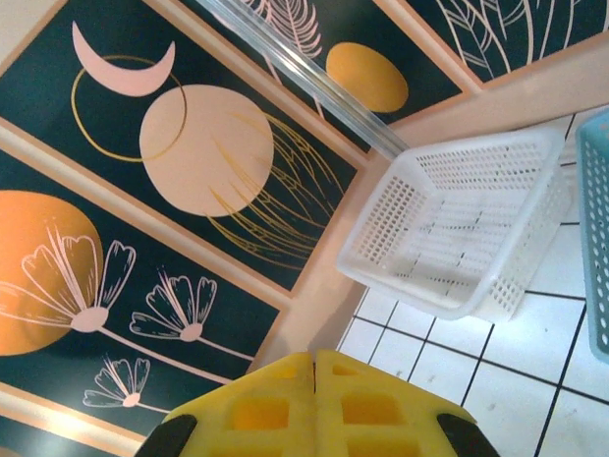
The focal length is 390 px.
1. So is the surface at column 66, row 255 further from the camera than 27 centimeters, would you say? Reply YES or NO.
YES.
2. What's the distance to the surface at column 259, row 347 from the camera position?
Around 76.8 centimeters.
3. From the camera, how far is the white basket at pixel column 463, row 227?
Around 64.0 centimeters.
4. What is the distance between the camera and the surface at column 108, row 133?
Around 66.6 centimeters.
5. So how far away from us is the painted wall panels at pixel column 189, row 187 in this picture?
Around 72.2 centimeters.
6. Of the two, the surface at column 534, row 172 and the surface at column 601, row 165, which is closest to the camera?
The surface at column 601, row 165.
